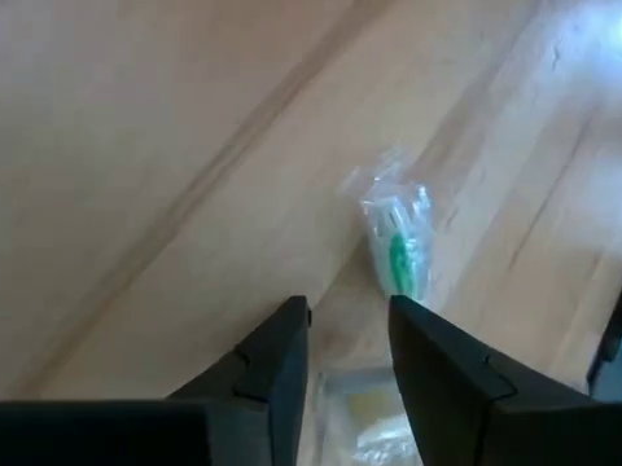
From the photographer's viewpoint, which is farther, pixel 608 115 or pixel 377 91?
pixel 608 115

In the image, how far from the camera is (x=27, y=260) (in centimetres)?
7.1

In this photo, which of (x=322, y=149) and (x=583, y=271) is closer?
(x=322, y=149)

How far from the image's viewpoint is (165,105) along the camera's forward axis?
0.082 m

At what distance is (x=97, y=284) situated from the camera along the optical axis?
0.078 meters

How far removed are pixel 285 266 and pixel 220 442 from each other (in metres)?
0.065

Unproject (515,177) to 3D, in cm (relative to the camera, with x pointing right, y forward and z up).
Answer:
(7.7, 15.9, 2.1)

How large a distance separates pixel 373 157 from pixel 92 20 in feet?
0.236

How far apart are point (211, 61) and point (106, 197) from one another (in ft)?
0.114

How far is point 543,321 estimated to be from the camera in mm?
186

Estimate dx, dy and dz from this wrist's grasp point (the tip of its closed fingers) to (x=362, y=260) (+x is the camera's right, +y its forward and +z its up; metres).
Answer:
(0.006, 0.008, 0.012)

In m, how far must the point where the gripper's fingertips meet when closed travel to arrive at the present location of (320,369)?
0.018

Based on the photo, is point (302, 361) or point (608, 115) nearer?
point (302, 361)

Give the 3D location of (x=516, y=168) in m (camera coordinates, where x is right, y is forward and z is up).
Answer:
(0.077, 0.159, 0.024)

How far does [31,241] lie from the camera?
0.233 feet

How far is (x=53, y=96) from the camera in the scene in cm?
7.1

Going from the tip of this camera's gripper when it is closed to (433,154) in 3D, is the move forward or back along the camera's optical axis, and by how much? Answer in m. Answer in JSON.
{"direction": "forward", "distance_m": 0.021}

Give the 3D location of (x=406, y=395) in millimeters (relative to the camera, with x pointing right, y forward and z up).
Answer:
(21, 91, -36)

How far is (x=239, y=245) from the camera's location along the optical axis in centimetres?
9.5

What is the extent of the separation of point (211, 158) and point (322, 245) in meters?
0.036

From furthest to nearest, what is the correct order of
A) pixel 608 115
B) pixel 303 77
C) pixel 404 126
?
1. pixel 608 115
2. pixel 404 126
3. pixel 303 77

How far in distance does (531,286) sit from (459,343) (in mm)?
118

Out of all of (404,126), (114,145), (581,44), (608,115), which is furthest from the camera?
(608,115)

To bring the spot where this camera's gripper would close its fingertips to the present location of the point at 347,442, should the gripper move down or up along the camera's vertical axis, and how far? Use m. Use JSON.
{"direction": "down", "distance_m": 0.040}

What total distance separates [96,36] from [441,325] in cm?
8.5

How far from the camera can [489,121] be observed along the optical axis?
0.476 feet

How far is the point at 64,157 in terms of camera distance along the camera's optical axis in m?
0.073
